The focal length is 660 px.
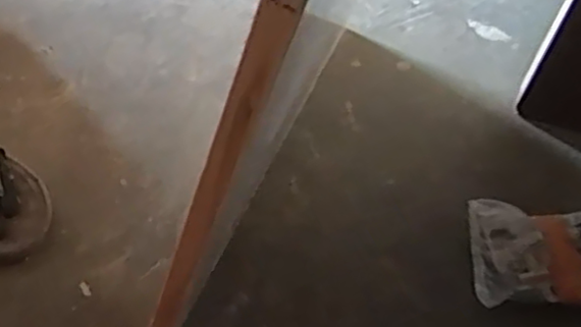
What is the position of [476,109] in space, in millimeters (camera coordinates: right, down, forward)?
(199, -58, 814)

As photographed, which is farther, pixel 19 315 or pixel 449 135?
pixel 449 135

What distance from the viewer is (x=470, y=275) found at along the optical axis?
64.9cm

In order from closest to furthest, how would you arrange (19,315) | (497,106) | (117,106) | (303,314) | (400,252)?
(19,315)
(303,314)
(400,252)
(117,106)
(497,106)

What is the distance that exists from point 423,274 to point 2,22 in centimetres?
59.2

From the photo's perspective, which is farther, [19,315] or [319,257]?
[319,257]

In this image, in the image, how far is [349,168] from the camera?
0.726 metres

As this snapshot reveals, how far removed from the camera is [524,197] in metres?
0.734

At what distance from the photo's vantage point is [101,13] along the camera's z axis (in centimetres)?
86.2

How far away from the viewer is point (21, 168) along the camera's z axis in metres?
0.615

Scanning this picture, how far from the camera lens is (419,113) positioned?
806 millimetres

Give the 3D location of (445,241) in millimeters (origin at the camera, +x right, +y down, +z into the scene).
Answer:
(141, 76, 673)

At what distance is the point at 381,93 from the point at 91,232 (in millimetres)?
390

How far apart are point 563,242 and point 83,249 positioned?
0.436 metres

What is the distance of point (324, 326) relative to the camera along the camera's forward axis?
581 millimetres

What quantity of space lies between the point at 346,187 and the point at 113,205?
0.785 feet

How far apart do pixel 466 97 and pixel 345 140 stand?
0.541 feet

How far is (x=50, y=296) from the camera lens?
1.773 feet

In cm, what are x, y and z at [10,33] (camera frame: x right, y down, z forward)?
(-35.4, -16.9, 79.3)

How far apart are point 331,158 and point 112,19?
0.353m

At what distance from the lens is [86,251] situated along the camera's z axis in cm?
58.4

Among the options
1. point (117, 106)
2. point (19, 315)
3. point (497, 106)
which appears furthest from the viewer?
point (497, 106)

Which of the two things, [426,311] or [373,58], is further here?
[373,58]
